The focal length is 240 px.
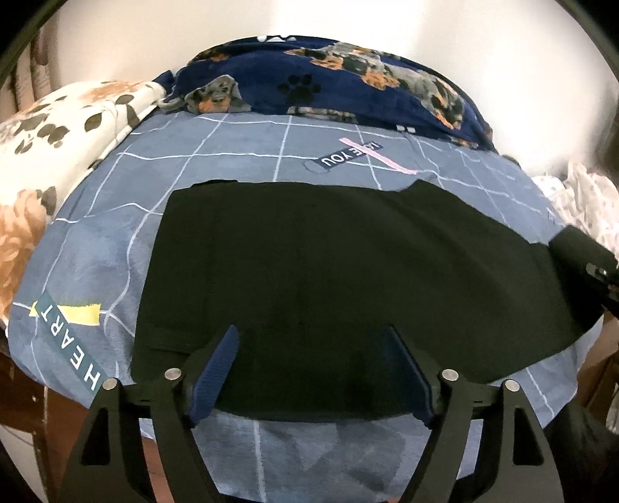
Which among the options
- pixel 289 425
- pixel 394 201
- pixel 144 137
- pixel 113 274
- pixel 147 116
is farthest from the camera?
pixel 147 116

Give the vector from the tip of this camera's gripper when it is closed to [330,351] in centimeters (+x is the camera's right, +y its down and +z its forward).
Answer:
(1.3, 1.9, 0.7)

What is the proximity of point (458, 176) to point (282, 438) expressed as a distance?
0.45 meters

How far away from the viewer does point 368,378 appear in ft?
0.43

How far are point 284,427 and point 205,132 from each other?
15.91 inches

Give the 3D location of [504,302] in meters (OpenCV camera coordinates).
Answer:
(0.188, 0.038, 0.172)

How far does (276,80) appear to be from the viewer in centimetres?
34.2

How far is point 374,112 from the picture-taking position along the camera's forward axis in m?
0.39

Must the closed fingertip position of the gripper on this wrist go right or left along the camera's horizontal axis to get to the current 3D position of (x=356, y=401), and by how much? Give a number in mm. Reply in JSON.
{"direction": "right", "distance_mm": 28}

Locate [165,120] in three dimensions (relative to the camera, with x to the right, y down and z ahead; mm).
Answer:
(-289, -285, 351)

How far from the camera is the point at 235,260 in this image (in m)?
0.16

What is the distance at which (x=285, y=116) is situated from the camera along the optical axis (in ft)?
1.27

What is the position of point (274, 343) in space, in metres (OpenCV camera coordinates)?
(-0.021, 0.048, 0.136)

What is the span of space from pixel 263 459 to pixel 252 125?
1.411 ft

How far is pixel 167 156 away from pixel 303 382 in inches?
13.13

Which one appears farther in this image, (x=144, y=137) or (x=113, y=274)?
(x=144, y=137)

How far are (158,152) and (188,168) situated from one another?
86 mm

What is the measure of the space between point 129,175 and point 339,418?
0.36 metres

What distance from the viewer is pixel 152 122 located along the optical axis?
0.35 meters

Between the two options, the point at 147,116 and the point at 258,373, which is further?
the point at 147,116

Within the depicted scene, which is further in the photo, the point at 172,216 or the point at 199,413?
the point at 172,216

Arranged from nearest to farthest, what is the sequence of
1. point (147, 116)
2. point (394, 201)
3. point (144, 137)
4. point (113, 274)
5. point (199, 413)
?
point (199, 413) → point (113, 274) → point (394, 201) → point (144, 137) → point (147, 116)

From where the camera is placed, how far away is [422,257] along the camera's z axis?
0.19 m

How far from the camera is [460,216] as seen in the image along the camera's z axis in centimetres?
23.7

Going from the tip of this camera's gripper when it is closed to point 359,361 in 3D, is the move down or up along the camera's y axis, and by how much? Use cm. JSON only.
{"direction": "down", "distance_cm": 2.6}

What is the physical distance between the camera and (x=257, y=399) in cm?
11.7

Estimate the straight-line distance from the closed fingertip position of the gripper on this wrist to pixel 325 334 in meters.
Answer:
0.02
